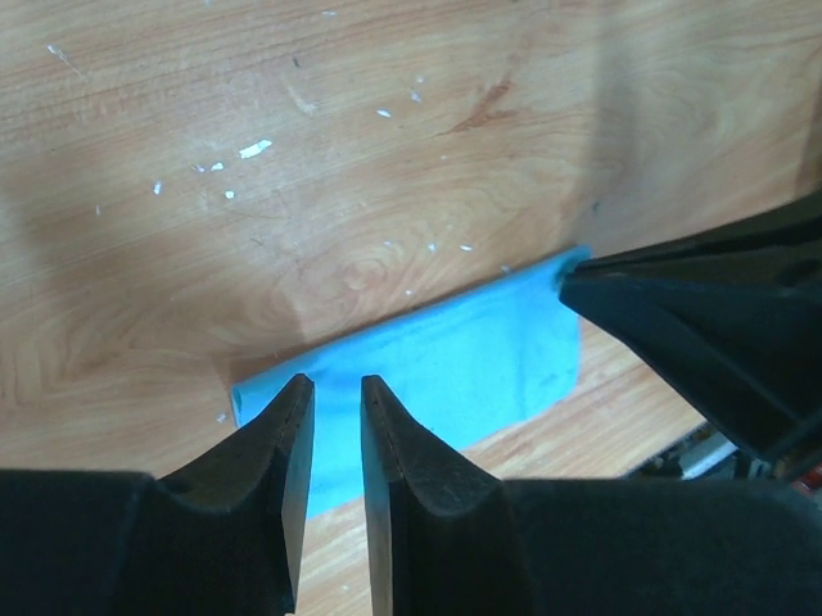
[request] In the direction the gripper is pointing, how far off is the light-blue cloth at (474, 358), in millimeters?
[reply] 37 mm
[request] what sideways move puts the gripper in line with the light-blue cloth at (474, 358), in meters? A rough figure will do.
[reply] 0.05 m right
